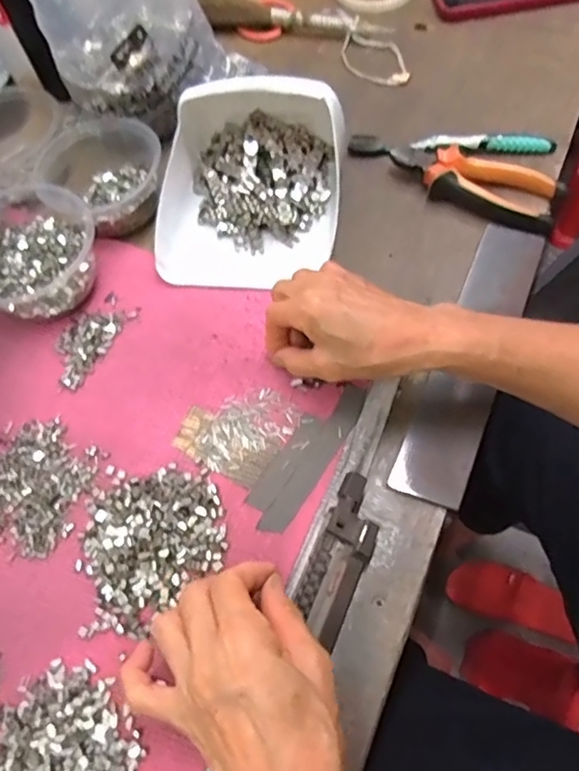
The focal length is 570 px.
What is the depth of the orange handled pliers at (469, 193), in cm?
51.6
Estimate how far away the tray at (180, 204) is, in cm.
48.9
